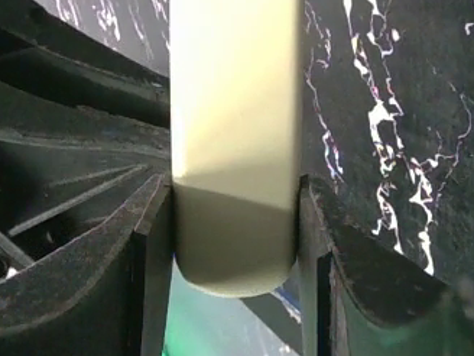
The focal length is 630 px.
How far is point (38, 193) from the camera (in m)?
0.194
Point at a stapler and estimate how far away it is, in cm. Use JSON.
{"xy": [234, 20], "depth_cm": 12.5}
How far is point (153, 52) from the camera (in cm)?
45.7
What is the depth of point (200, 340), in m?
0.700
